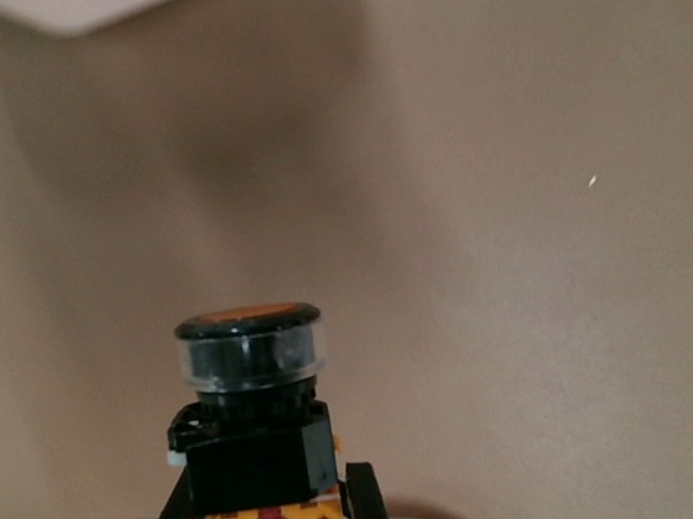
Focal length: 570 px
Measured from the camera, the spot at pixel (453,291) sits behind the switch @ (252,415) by 23 cm.
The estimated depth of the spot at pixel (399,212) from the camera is 36 cm.
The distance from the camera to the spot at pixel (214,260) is 38 cm.
